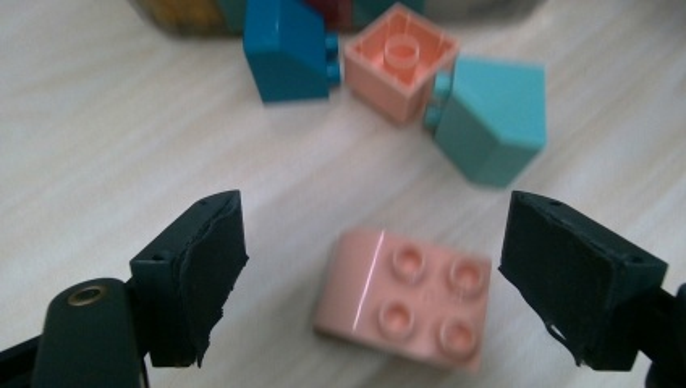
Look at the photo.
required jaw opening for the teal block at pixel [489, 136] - 1.3 inches
